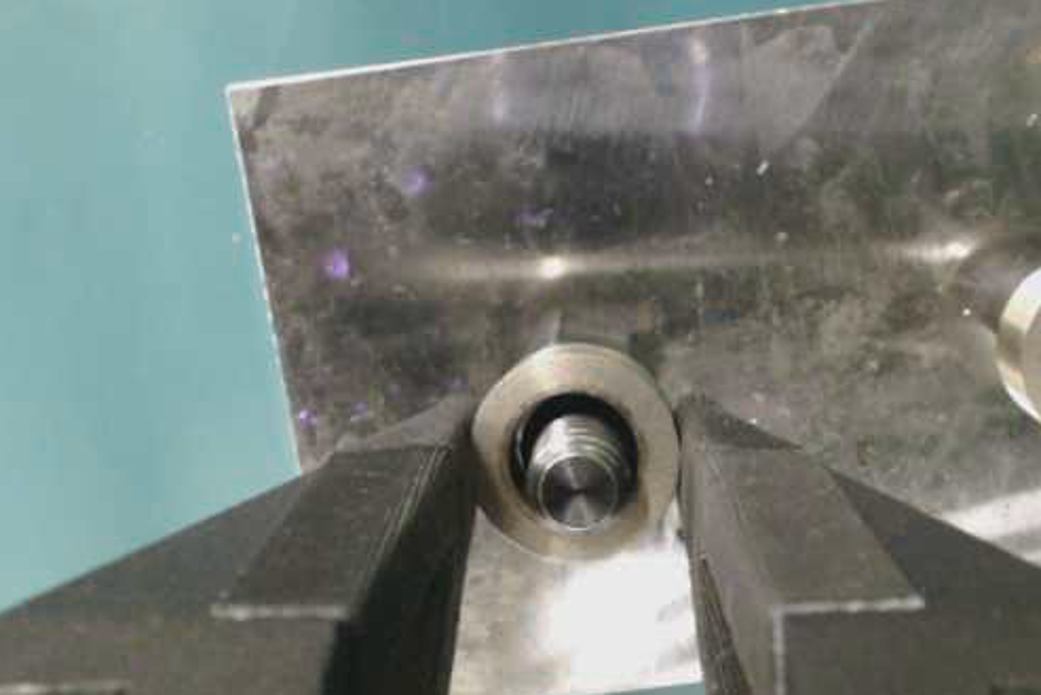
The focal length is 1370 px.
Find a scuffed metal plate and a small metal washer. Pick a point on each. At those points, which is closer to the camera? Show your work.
Scuffed metal plate: pixel (752, 193), depth ≈ 19.9 cm
Small metal washer: pixel (564, 368), depth ≈ 16.4 cm
Compare the depths: 16.4 < 19.9
Closer: small metal washer
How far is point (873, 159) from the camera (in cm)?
19.9
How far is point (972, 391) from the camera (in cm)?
20.6
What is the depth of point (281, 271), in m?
0.20
